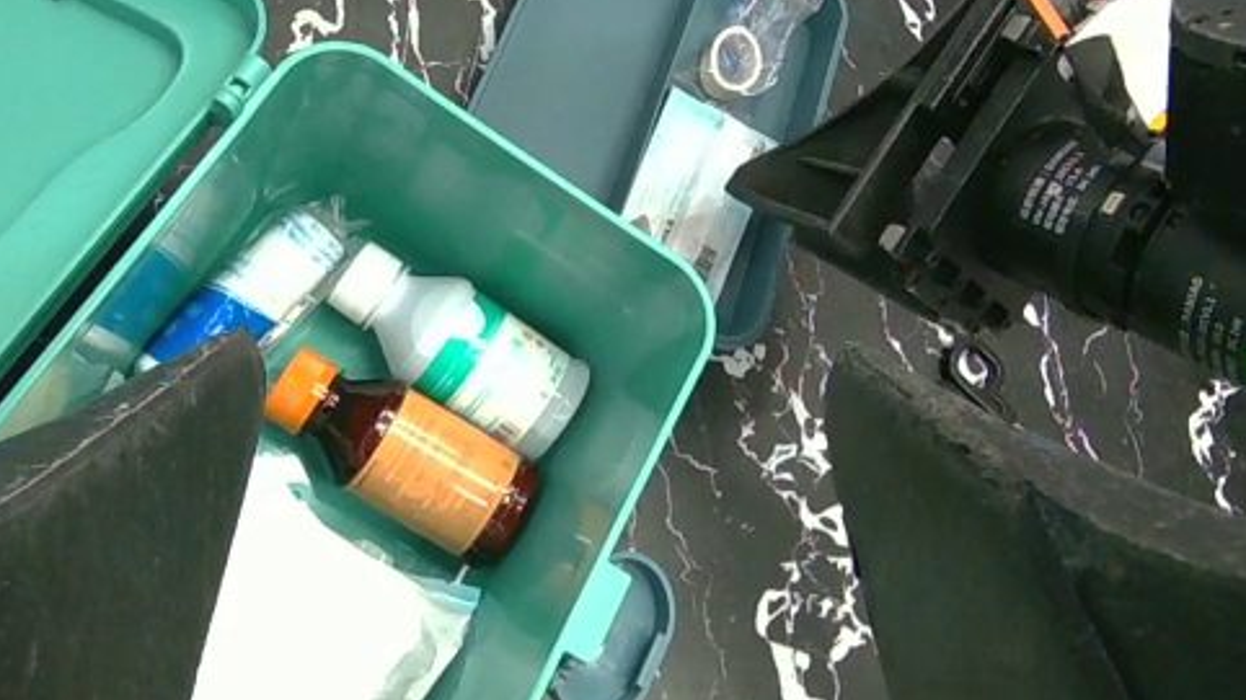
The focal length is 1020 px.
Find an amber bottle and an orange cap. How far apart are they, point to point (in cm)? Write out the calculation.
Amber bottle: at (461, 489), depth ~ 35.6 cm
Orange cap: at (301, 386), depth ~ 35.5 cm
Offset across the image ~ 6.7 cm
Depth offset = 35.6 - 35.5 = 0.1 cm
Total distance = sqrt(offset across the image**2 + depth offset**2) = sqrt(6.7**2 + 0.1**2) = 6.7 cm
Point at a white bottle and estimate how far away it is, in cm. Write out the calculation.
Pixel: (451, 344)
Edges: (343, 270), (569, 420)
Span in pixels = sqrt((569 - 343)**2 + (420 - 270)**2) = 271 px
True span ~ 10.1 cm
Distance = focal length * true span / span in pixels = 1020 * 10.1 / 271 = 38.0 cm
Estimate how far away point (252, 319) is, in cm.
35.9
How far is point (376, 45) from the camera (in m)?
0.450
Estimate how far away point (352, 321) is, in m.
0.390
